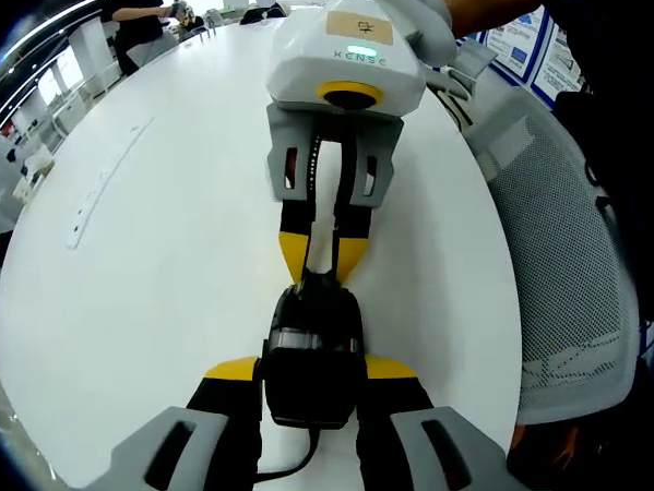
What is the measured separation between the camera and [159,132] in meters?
0.294

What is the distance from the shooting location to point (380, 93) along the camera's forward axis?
81 mm

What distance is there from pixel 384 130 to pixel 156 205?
0.261 meters

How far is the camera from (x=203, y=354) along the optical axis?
159 mm

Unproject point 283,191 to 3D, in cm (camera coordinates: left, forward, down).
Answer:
(2.9, 14.8, -3.6)

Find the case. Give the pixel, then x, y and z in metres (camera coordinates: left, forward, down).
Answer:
[312,356], at (0.006, 0.088, 0.046)

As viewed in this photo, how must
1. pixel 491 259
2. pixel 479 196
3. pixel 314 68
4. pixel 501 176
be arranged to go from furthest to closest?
1. pixel 501 176
2. pixel 479 196
3. pixel 491 259
4. pixel 314 68

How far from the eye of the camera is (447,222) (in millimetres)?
234

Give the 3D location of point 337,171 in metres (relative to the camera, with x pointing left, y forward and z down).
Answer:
(-0.013, 0.254, -0.084)

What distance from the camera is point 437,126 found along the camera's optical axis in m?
0.323

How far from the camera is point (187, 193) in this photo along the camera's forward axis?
0.758 ft

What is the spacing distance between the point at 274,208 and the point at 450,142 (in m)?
0.293

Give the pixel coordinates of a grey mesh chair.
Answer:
(562, 270)

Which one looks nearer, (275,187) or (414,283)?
(275,187)

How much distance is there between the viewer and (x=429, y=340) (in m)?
0.178

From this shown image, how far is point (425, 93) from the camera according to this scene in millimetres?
383

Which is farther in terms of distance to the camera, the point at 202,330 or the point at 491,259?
the point at 491,259

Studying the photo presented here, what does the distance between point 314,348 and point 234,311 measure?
117mm

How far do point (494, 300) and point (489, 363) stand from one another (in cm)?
6.8
